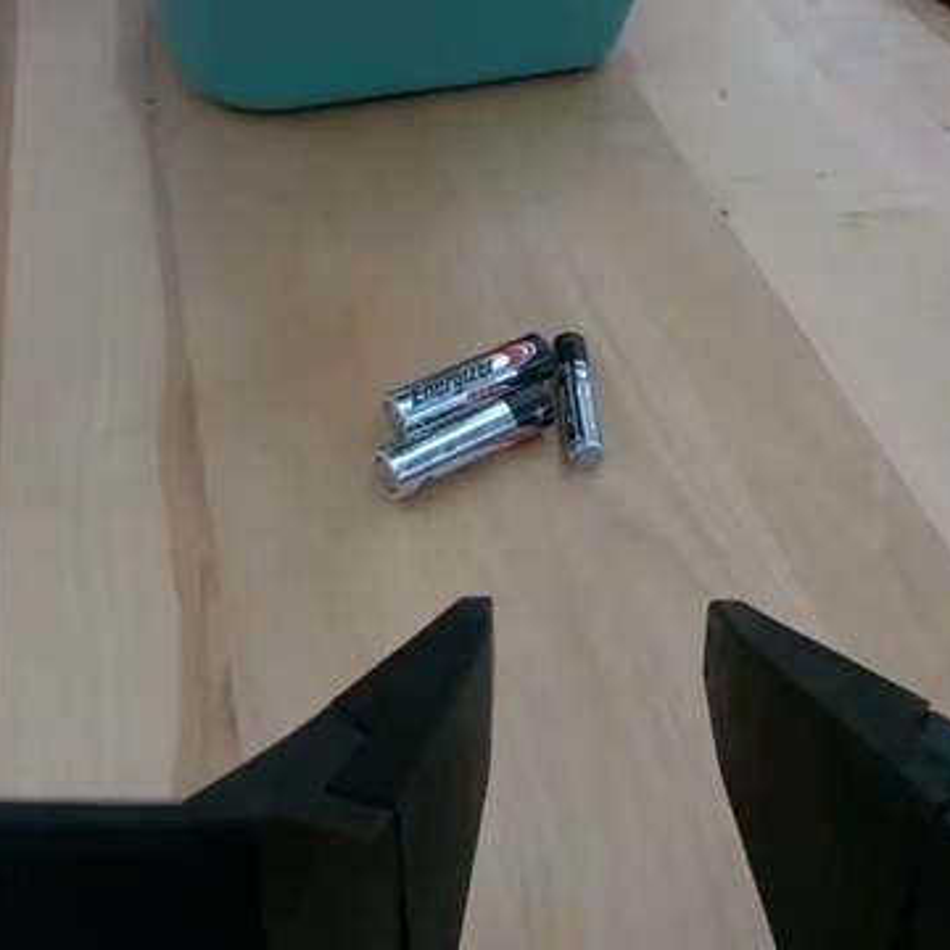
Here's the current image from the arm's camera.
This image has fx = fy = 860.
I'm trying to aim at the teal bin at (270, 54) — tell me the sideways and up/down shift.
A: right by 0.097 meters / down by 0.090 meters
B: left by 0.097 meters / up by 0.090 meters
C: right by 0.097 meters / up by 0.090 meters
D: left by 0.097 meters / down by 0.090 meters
B
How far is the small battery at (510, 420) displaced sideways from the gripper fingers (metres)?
left by 0.015 meters
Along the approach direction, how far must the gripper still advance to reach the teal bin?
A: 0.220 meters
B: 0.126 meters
A
